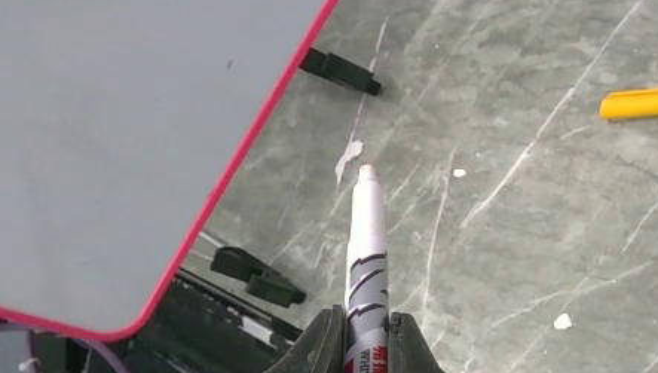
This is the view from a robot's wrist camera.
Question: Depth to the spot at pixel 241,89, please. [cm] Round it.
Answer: 36 cm from the camera.

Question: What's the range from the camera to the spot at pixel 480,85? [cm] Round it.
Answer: Roughly 38 cm.

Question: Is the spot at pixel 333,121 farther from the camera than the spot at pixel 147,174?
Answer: Yep.

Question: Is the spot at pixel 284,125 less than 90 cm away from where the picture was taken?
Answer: Yep.

